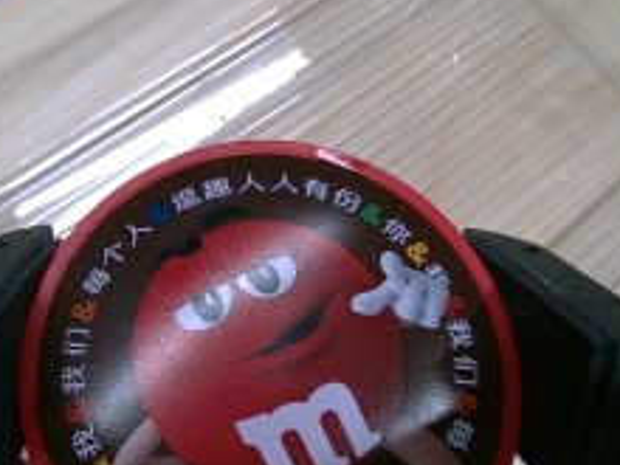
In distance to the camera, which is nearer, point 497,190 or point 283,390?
point 283,390

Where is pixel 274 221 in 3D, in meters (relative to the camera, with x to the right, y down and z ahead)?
(-0.005, -0.002, 0.086)

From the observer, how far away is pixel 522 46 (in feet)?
0.837

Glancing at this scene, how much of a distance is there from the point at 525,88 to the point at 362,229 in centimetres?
18.4

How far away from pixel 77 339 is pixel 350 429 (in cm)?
3.8

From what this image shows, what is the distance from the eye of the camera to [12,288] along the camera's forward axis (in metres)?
0.078

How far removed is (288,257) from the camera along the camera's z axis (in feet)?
0.278

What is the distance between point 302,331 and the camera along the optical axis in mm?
82

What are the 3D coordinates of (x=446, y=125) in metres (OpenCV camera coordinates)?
(0.048, -0.038, 0.233)

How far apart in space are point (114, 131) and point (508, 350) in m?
0.154

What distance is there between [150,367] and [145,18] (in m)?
0.173

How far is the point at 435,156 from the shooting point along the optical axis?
0.227 m

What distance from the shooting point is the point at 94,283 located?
0.080m

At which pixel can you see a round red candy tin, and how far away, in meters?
(269, 370), 0.080 meters

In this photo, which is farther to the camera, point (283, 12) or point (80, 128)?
point (283, 12)

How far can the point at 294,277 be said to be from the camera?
3.31 inches

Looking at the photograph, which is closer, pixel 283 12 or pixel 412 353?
pixel 412 353

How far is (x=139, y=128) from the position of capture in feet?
0.663
